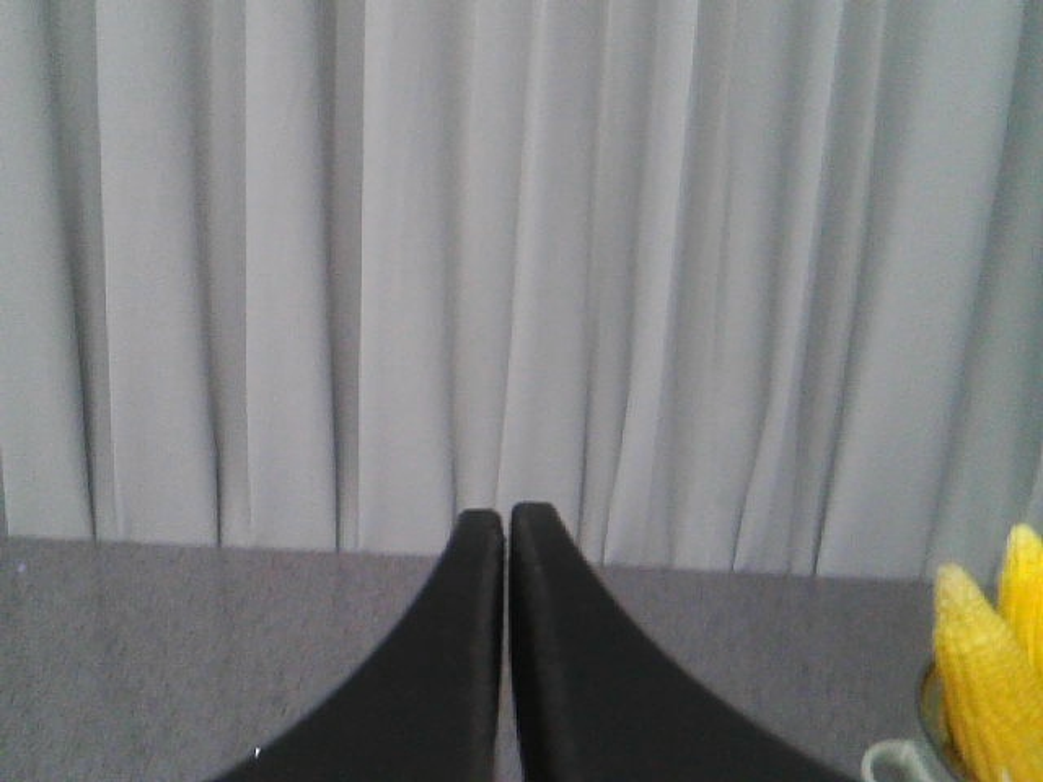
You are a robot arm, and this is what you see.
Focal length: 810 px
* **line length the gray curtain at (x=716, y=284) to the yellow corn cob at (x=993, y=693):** 0.44 m
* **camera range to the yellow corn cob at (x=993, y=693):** 0.39 m
